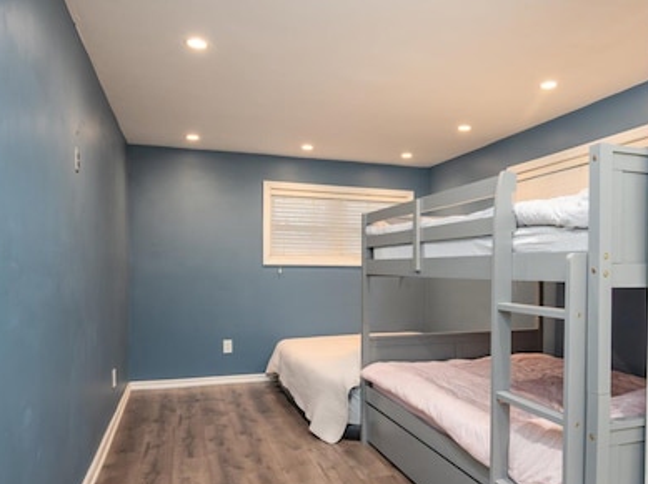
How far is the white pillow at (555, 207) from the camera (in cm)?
163.3
